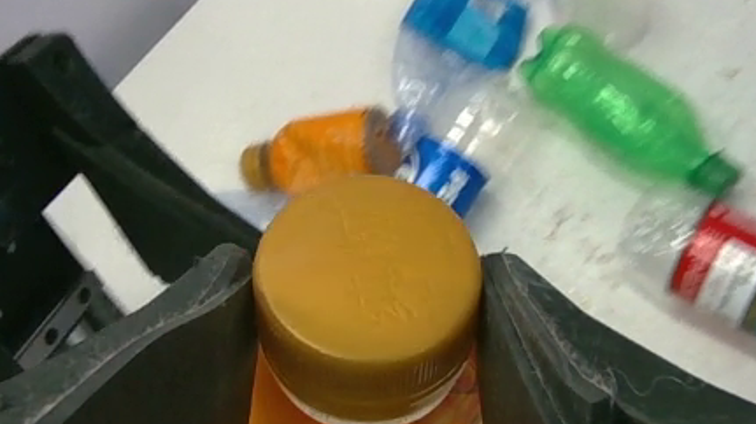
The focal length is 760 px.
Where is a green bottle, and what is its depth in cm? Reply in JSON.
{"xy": [630, 113], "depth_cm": 48.7}
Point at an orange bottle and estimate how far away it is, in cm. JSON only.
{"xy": [337, 144], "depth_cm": 54.3}
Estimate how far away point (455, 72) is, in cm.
58.7
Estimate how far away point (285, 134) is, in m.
0.57
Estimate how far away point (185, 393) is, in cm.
9.1
